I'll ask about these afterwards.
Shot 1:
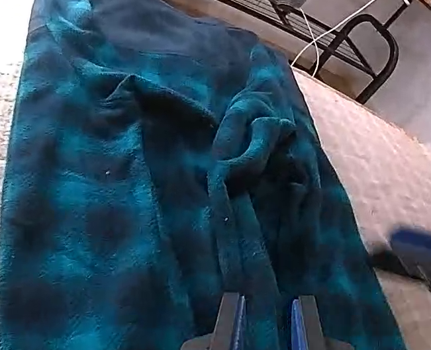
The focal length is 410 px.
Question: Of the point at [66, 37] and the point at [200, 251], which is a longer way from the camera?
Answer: That's the point at [66, 37].

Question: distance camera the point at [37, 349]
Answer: Around 16.6 centimetres.

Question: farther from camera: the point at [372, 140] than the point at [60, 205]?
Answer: yes

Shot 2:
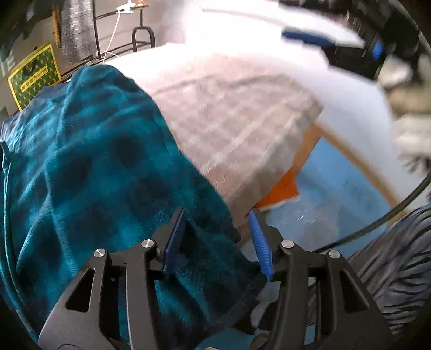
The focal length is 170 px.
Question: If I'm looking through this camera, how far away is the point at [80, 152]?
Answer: The depth is 13.1 centimetres.

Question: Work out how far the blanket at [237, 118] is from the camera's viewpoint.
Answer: Close to 25.3 centimetres.

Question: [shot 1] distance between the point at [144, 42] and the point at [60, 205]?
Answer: I get 26.0 centimetres.

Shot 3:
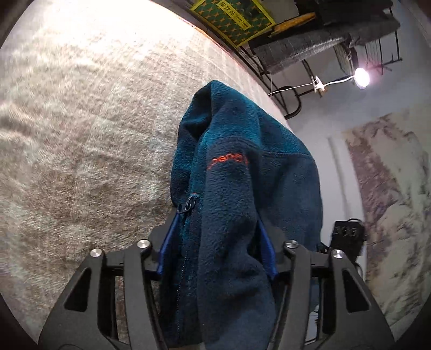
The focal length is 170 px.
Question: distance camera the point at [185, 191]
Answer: Approximately 12.3 centimetres.

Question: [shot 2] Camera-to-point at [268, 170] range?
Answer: I'd say 20.4 centimetres.

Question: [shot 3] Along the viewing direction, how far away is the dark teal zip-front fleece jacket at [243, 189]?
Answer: Looks like 9.2 centimetres.

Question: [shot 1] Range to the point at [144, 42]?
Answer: Close to 43.1 centimetres.

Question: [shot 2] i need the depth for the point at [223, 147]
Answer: Roughly 21.2 centimetres.

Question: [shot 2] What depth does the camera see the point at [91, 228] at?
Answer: Roughly 10.1 centimetres from the viewpoint.

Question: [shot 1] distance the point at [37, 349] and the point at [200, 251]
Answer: Roughly 12.6 centimetres.

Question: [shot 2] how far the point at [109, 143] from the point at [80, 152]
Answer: Straight line: 3.7 centimetres.

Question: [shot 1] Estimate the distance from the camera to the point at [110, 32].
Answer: Looks like 40.7 centimetres.

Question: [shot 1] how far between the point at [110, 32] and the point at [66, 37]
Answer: They're about 8.0 centimetres apart.

